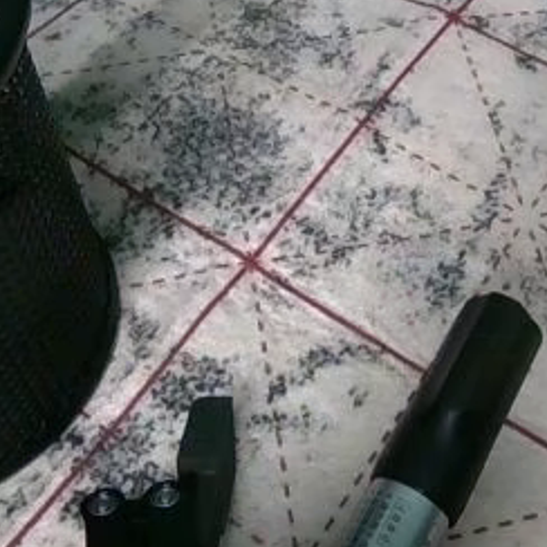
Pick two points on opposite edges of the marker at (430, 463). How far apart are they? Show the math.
Actual span ~ 1.8 cm
Opposite edges: (391, 444), (474, 485)
Span in the image = sqrt((474 - 391)**2 + (485 - 444)**2) = 93 px
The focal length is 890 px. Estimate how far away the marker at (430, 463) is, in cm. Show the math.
Distance = focal length * actual span / span in the image = 890 * 1.8 / 93 = 17.2 cm
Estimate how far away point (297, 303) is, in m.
0.207
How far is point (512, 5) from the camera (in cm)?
27.1
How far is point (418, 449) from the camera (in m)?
0.172
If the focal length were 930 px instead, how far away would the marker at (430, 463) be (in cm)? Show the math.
Distance = focal length * actual span / span in the image = 930 * 1.8 / 93 = 18.0 cm
